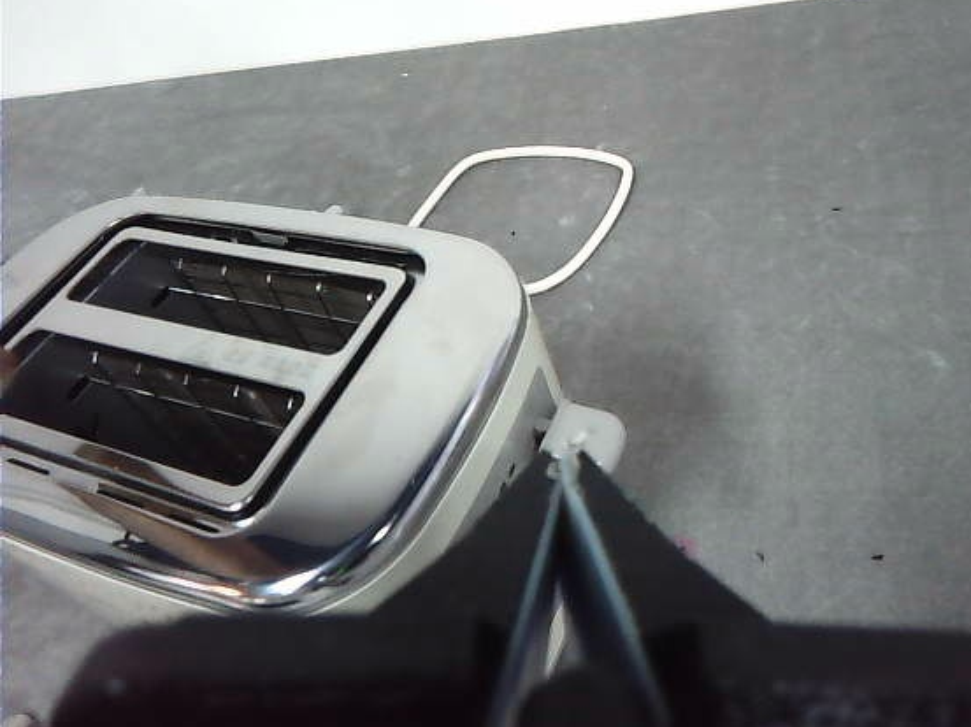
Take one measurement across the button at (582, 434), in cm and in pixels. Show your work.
Real size: about 2.8 cm
Endpoints: (551, 426), (624, 446)
Apparent size = sqrt((624 - 551)^2 + (446 - 426)^2) = 76 px
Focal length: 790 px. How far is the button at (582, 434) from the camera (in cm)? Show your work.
Depth = focal length * real size / apparent size = 790 * 2.8 / 76 = 29.1 cm
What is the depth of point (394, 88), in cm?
75.2
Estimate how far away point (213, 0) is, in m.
0.791
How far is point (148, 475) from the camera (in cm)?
24.9
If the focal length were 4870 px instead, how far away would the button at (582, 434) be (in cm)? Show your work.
Depth = focal length * real size / apparent size = 4870 * 2.8 / 76 = 179.4 cm
